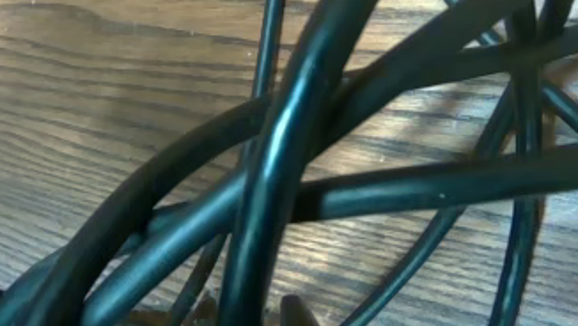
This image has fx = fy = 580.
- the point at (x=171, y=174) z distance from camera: 8.1 centimeters
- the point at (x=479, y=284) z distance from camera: 12.7 centimeters
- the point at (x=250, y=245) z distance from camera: 6.5 centimeters
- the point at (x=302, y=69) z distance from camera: 6.2 centimeters
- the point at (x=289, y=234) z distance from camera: 15.1 centimeters
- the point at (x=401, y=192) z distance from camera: 7.7 centimeters
